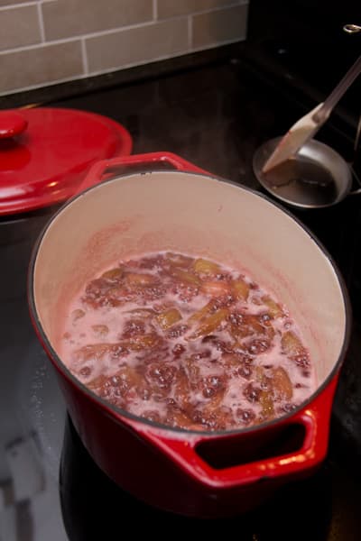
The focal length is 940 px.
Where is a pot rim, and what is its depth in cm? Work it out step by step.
Location: (149, 423)
Edges: (30, 301), (347, 344)
Size in the image = sqrt((347 - 30)^2 + (344 - 301)^2) = 320 px
True size ≈ 22.0 cm
Distance from the camera = focal length * true size / size in the image = 940 * 22.0 / 320 = 64.6 cm
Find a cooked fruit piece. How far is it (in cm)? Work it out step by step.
Location: (209, 324)
Edges: (189, 339), (227, 310)
Size in the image = sqrt((227 - 189)^2 + (339 - 310)^2) = 48 px
True size ≈ 4.4 cm
Distance from the camera = focal length * true size / size in the image = 940 * 4.4 / 48 = 86.2 cm
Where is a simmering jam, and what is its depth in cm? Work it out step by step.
Location: (187, 343)
Edges: (68, 315), (315, 378)
Size in the image = sqrt((315 - 68)^2 + (378 - 315)^2) = 255 px
True size ≈ 23.1 cm
Distance from the camera = focal length * true size / size in the image = 940 * 23.1 / 255 = 85.2 cm
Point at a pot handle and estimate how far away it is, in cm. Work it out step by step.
Location: (260, 467)
Edges: (177, 465), (327, 435)
Size in the image = sqrt((327 - 177)^2 + (465 - 435)^2) = 153 px
True size ≈ 10.3 cm
Distance from the camera = focal length * true size / size in the image = 940 * 10.3 / 153 = 63.3 cm
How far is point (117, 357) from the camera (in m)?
0.831
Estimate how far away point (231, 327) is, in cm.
86.8
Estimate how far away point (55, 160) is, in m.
1.006
